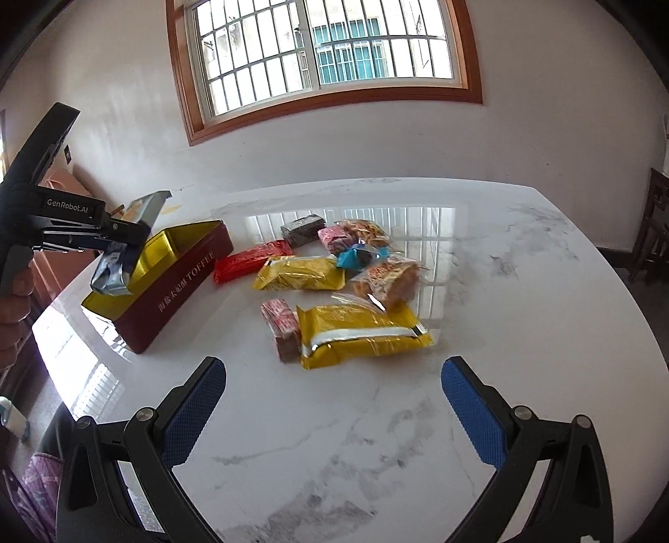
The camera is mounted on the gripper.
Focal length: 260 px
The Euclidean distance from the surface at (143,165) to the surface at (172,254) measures 1509 mm.
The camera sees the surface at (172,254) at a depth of 435 mm.
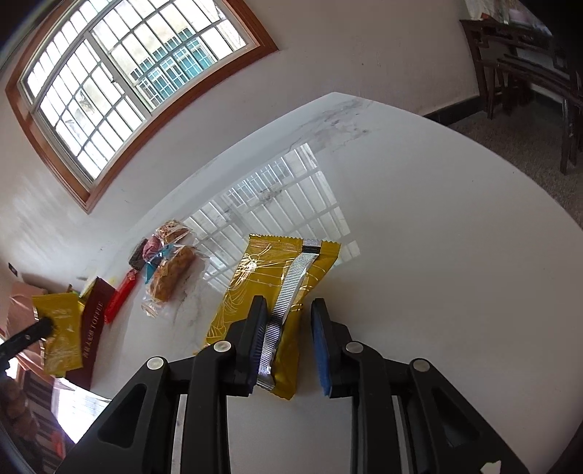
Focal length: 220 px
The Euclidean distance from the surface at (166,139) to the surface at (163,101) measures 280 mm.
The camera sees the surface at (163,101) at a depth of 926 mm.
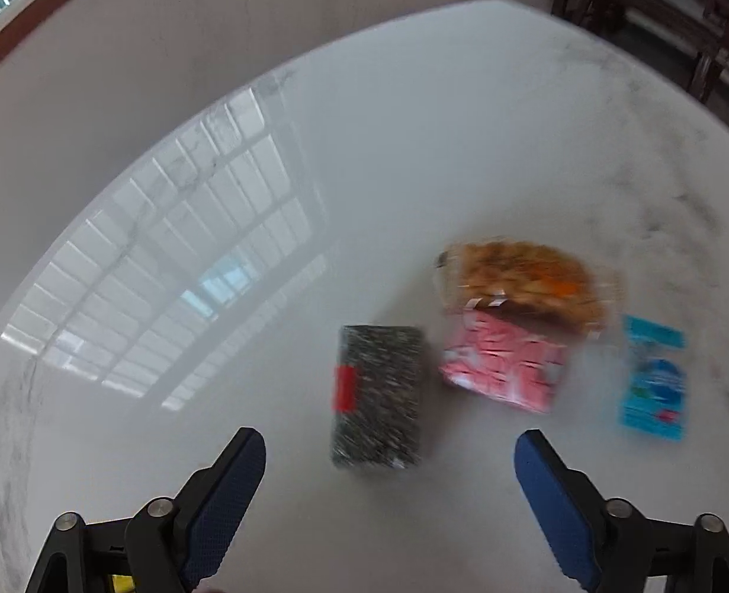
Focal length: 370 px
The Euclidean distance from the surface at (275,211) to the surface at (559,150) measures 197 mm.
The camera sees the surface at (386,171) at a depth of 223 mm.
